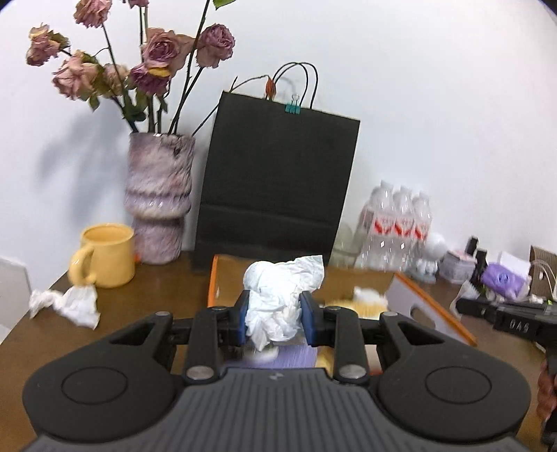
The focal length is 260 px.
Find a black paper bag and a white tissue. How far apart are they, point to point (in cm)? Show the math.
Black paper bag: at (277, 170), depth: about 44.1 cm
White tissue: at (275, 286), depth: about 14.0 cm
Gap across the image: about 13.8 cm
Depth gap = 44.1 - 14.0 = 30.1 cm
Distance = sqrt(gap across the image^2 + depth gap^2) = sqrt(13.8^2 + 30.1^2) = 33.1 cm
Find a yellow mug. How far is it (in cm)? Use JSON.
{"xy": [103, 263], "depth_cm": 33.3}
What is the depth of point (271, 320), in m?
0.125
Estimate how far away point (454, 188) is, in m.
0.630
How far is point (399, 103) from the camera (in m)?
0.532
